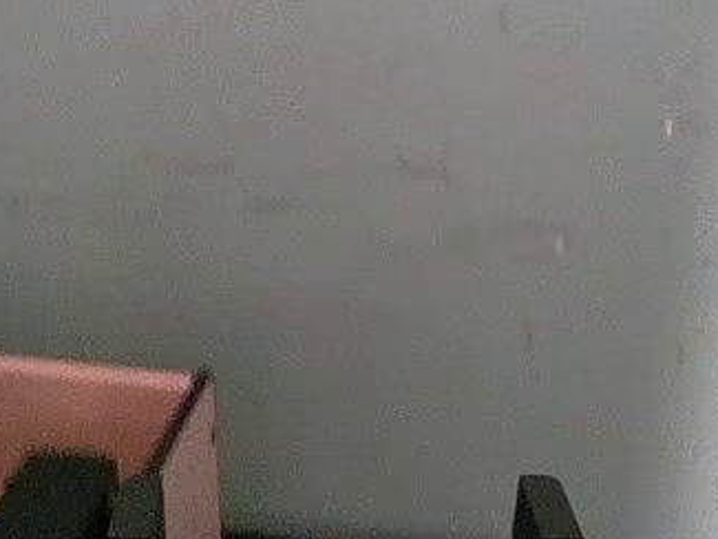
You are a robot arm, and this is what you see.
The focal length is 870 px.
[INFO] distance to pixel x=51, y=67 minus distance to pixel x=146, y=535: 21 centimetres.
[INFO] distance camera to pixel x=1, y=1: 34 centimetres.
[INFO] distance from camera to pixel x=635, y=332: 38 centimetres.
